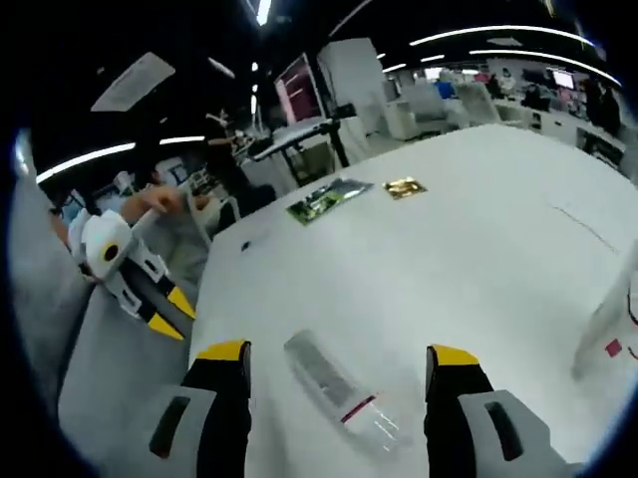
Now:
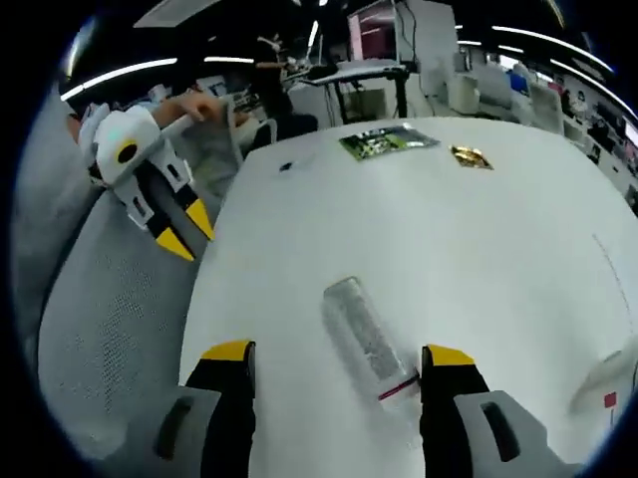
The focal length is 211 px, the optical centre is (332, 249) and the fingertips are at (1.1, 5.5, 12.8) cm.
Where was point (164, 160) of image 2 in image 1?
[141, 257]
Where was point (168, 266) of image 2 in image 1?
[162, 346]
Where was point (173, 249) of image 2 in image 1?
[164, 331]
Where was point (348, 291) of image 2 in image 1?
[303, 342]
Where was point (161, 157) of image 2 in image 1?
[138, 254]
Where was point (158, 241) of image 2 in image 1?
[149, 325]
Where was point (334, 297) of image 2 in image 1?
[292, 349]
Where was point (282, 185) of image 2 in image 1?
[245, 263]
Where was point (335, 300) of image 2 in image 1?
[293, 351]
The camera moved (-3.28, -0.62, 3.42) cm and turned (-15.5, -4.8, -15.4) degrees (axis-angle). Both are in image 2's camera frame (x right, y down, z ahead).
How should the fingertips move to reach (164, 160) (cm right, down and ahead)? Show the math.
In image 1: (141, 257)
Lens distortion: too large to triangulate
Depth by eye ≈ 15.4 cm
Right of the camera ≈ -17.5 cm
Down from the camera ≈ -9.3 cm
Offset = (right, down, depth) - fingertips = (-17.5, -9.3, 15.4) - (1.1, 5.5, 12.8) = (-18.6, -14.8, 2.6) cm
Between the fingers? no
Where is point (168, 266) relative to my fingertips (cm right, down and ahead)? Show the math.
In image 1: (162, 346)
Lens distortion: too large to triangulate
Depth by eye ≈ 20.9 cm
Right of the camera ≈ -20.8 cm
Down from the camera ≈ 2.2 cm
Offset = (right, down, depth) - fingertips = (-20.8, 2.2, 20.9) - (1.1, 5.5, 12.8) = (-21.9, -3.3, 8.1) cm
Between the fingers? no
